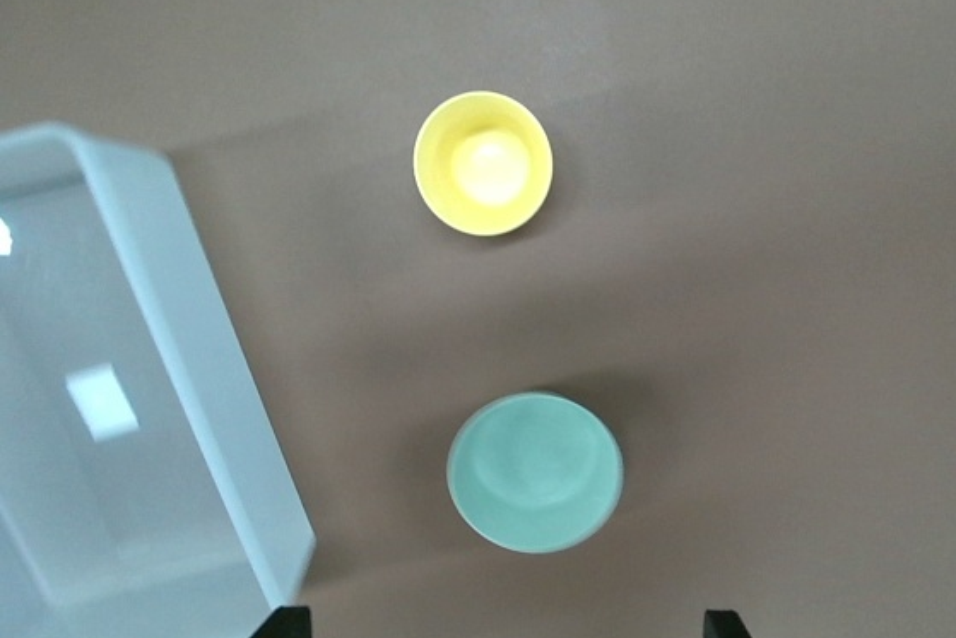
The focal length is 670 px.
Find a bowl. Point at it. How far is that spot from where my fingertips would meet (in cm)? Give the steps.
Where the fingertips would meet: at (511, 620), depth ~ 16.4 cm
Bowl: at (484, 165), depth ~ 42.9 cm
Forward = object depth - fingertip depth = 42.9 - 16.4 = 26.5 cm
Right of the fingertips ~ -3.4 cm
Down from the fingertips ~ -19.5 cm
Total distance = sqrt(forward**2 + right**2 + down**2) = sqrt(26.5**2 + (-3.4)**2 + (-19.5)**2) = 33.1 cm
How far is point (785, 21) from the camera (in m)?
0.416
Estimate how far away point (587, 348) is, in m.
0.479
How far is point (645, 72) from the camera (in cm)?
42.2
